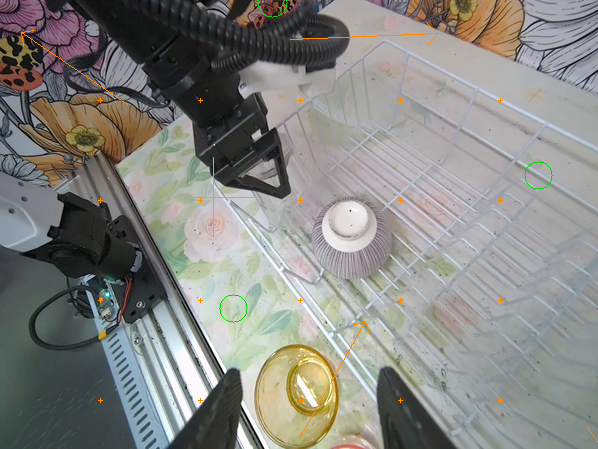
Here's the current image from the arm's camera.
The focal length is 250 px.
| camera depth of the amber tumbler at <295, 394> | 31 centimeters. |
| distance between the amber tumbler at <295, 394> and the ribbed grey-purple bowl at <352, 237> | 20 centimeters. |
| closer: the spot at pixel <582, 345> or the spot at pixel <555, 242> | The spot at pixel <582, 345>. |
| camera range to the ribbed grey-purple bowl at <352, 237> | 30 centimeters. |
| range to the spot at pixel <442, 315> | 31 centimeters. |
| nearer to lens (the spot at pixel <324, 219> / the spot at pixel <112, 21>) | The spot at pixel <112, 21>. |
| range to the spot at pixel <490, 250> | 33 centimeters. |
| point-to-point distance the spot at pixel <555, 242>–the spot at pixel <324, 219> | 31 centimeters. |
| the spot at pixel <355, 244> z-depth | 30 centimeters. |
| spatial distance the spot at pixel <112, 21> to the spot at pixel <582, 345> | 51 centimeters. |
